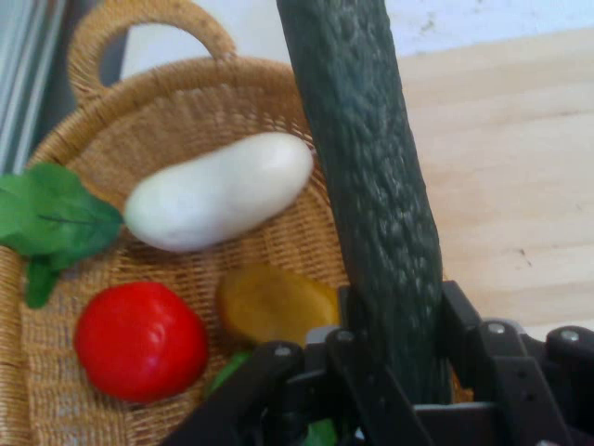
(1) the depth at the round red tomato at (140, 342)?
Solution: Around 12.6 inches
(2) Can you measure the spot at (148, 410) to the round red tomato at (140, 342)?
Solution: Around 2.9 inches
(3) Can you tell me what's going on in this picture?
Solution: A black gripper is holding a long dark green cucumber over a wicker basket containing a tomato, a white vegetable with green leaves and other produce.
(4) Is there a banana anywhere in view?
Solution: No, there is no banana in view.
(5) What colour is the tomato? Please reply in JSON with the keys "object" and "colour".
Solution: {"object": "tomato", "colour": "red"}
